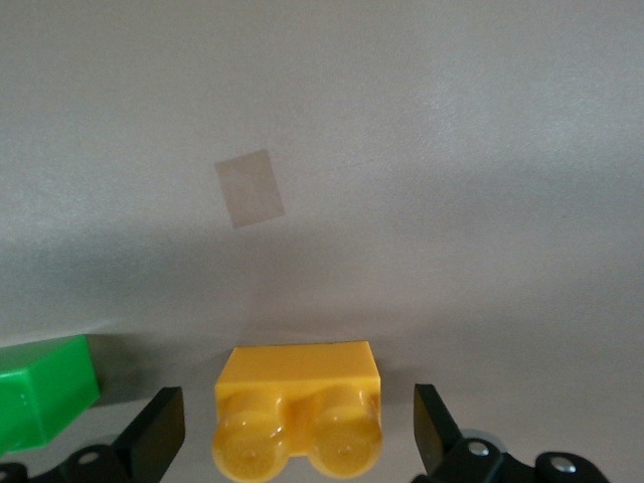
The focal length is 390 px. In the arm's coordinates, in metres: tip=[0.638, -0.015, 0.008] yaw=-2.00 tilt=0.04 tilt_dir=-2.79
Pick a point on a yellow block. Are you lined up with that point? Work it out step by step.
Yellow block: at (299, 411)
Spot straight below the gripper: (300, 393)
Gap right in the picture ≈ 0.001 m
Gap up in the picture ≈ 0.004 m
Picture right, in the arm's axes = (cos(yaw), sin(yaw)) = (cos(-2.00), sin(-2.00)) = (-0.416, -0.909)
Picture up, in the arm's axes = (-sin(yaw), cos(yaw)) = (0.909, -0.416)
Move = gap right × picture right + gap up × picture up = 0.001 × (-0.416, -0.909) + 0.004 × (0.909, -0.416) = (0.003, -0.003) m
New position = tip + move = (0.638, -0.015) + (0.003, -0.003) = (0.641, -0.018) m
Distance to move = √(0.003² + (-0.003)²) = 0.004 m
Lined up (within 0.02 m)? 0.004 < 0.02, so yes
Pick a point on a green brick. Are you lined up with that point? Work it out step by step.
Green brick: at (43, 393)
Spot straight below the gripper: (300, 393)
Gap right in the picture ≈ -0.095 m
Gap up in the picture ≈ 0.010 m
Picture right, in the arm's axes = (cos(yaw), sin(yaw)) = (cos(-2.00), sin(-2.00)) = (-0.416, -0.909)
Picture up, in the arm's axes = (-sin(yaw), cos(yaw)) = (0.909, -0.416)
Move = gap right × picture right + gap up × picture up = -0.095 × (-0.416, -0.909) + 0.010 × (0.909, -0.416) = (0.049, 0.082) m
New position = tip + move = (0.638, -0.015) + (0.049, 0.082) = (0.687, 0.067) m
Distance to move = √(0.049² + 0.082²) = 0.096 m
Lined up (within 0.02 m)? 0.096 ≥ 0.02, so no
